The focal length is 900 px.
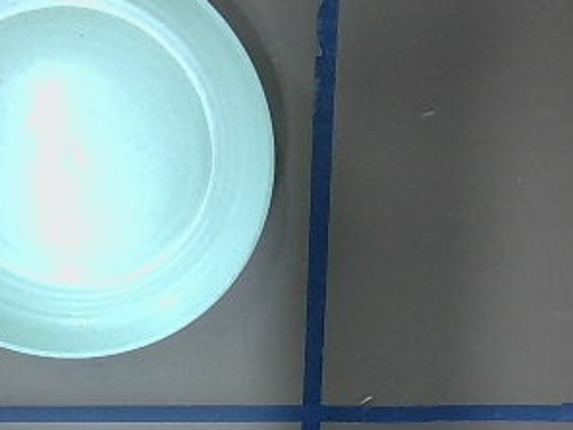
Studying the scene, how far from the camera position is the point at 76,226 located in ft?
1.457

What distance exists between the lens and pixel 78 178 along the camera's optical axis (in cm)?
43.8

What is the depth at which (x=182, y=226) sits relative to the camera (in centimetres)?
44.5

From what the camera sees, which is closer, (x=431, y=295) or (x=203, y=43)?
(x=203, y=43)

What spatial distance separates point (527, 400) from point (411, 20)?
21.4 centimetres

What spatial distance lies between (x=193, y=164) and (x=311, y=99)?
2.56 inches

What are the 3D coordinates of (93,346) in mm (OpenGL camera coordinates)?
(-96, -65, -444)

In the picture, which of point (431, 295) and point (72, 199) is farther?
point (431, 295)

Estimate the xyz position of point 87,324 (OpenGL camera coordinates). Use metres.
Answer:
(-0.100, -0.055, -0.449)

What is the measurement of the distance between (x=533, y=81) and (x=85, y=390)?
278mm

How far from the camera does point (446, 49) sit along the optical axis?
43.6 centimetres

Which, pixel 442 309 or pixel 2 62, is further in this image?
pixel 442 309

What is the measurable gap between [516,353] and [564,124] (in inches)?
4.88

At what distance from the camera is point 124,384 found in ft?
1.560

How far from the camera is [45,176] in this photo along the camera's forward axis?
43.7 centimetres

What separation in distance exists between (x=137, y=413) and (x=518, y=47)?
0.887ft

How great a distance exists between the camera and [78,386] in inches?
18.69

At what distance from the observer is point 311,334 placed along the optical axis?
0.473 m

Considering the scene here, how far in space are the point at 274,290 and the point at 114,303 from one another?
8.2 cm

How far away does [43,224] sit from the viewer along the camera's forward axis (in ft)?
1.453

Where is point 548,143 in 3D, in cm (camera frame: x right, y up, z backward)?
(12.9, 3.5, -45.1)
